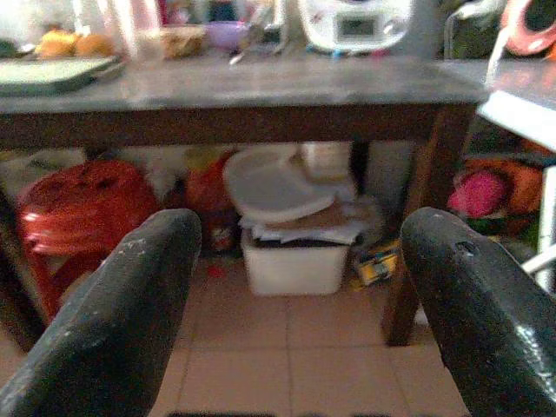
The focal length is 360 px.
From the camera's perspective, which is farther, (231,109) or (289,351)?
(289,351)

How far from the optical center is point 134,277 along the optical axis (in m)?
0.065

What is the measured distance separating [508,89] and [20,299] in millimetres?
1158

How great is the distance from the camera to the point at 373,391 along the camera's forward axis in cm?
86.2

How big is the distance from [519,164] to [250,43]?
85.8cm

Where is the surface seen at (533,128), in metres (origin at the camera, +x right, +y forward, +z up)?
(0.345, 0.479, 0.109)

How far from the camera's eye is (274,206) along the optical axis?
1.029 metres

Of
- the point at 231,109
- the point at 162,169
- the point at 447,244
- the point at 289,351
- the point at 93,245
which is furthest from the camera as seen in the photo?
the point at 162,169

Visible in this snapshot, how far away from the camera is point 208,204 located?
1165 mm

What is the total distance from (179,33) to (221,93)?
0.403 m

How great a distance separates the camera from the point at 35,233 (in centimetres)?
77.4

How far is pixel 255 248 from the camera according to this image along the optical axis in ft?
3.284

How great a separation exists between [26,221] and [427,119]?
2.792 feet

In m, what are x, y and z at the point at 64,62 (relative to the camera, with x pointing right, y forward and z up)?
(-0.473, 0.764, 0.318)

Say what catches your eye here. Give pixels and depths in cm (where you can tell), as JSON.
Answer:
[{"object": "white bin", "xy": [291, 261], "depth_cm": 102.5}, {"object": "grey tabletop", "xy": [235, 83]}, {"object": "red stool", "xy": [74, 213]}]

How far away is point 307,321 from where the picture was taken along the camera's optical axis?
1.035m

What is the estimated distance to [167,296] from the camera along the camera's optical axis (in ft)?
0.245

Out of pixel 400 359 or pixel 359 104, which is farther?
pixel 400 359
